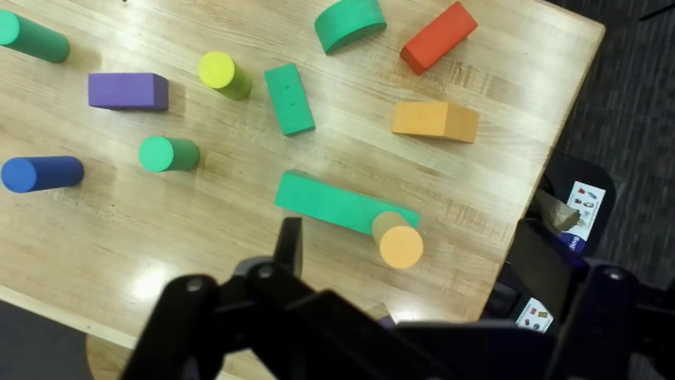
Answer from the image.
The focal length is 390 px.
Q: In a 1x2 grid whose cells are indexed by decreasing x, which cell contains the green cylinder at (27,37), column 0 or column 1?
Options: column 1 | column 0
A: column 1
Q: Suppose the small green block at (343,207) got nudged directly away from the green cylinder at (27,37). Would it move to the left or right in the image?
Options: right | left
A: right
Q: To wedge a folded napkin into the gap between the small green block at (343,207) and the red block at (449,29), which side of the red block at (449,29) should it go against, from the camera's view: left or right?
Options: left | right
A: left
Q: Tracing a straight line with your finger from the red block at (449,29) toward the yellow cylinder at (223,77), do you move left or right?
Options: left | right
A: left
